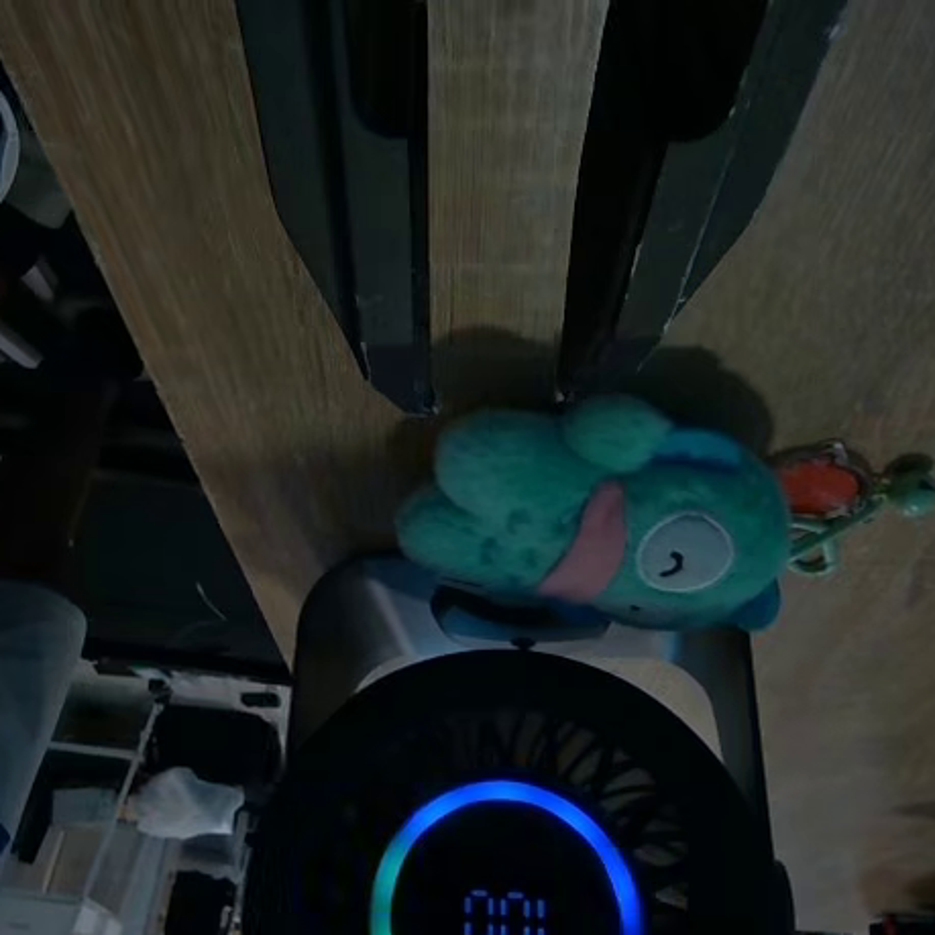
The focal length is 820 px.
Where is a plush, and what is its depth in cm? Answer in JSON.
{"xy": [608, 520], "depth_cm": 19.7}
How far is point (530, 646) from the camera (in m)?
0.26
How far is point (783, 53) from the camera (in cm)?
6.1
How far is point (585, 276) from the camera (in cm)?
9.3
